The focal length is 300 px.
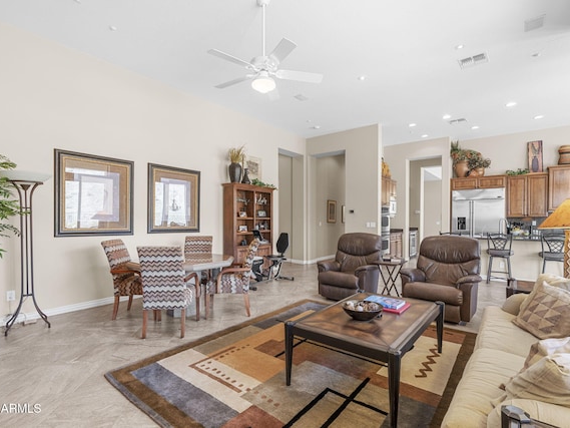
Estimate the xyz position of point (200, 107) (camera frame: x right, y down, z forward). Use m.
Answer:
(-1.59, -2.01, 5.63)

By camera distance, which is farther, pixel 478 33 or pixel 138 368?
pixel 478 33

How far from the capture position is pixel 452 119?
6390mm

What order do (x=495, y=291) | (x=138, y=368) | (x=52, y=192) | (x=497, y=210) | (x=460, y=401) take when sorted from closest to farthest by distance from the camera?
(x=460, y=401) → (x=138, y=368) → (x=52, y=192) → (x=495, y=291) → (x=497, y=210)

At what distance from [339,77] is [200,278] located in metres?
3.72

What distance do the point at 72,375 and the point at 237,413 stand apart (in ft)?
5.06

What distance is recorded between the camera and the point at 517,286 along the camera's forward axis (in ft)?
10.6

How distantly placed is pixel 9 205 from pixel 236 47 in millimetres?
3221

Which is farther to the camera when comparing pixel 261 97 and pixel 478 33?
pixel 261 97

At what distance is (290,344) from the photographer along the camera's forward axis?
2281 millimetres

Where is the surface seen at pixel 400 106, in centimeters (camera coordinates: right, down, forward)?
(227, -211, 578)

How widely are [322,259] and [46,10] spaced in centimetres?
768

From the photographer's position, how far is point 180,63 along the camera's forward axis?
434 cm

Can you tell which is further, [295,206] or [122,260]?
[295,206]

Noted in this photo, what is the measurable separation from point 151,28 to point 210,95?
1958 millimetres

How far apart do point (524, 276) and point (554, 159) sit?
2854 mm

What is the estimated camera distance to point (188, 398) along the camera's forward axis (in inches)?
84.7

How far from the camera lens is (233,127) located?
20.6ft

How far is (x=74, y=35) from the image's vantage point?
373cm

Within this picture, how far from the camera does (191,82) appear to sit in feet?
16.2

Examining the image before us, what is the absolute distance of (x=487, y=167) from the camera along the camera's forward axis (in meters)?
7.40

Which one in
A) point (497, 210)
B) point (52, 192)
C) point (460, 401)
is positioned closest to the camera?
point (460, 401)

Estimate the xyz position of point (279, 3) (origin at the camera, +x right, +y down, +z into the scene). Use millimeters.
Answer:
(-51, -2178, 3064)
